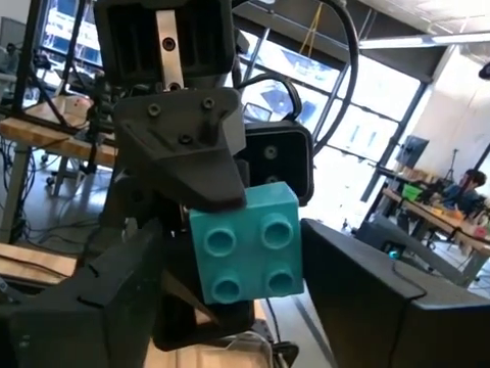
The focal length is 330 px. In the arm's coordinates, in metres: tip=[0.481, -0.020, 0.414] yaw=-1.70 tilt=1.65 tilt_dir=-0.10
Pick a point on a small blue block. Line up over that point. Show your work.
Small blue block: pixel (246, 238)
Where the gripper would land: (237, 238)
Offset right in the image ~ -0.001 m
Offset up in the image ~ -0.014 m
Image right, in the arm's axes = (cos(yaw), sin(yaw)) = (cos(-1.70), sin(-1.70)) = (-0.129, -0.992)
Image up, in the arm's axes = (-sin(yaw), cos(yaw)) = (0.992, -0.129)
Move = offset right * image right + offset up * image up = -0.001 * (-0.129, -0.992) + (-0.014) * (0.992, -0.129) = (-0.014, 0.003) m
Target = tip + move = (0.481, -0.020) + (-0.014, 0.003) = (0.467, -0.017) m
Length of the move = sqrt((-0.014)**2 + 0.003**2) = 0.014 m
Lined up before the move (within 0.02 m)? 0.014 < 0.02, so yes
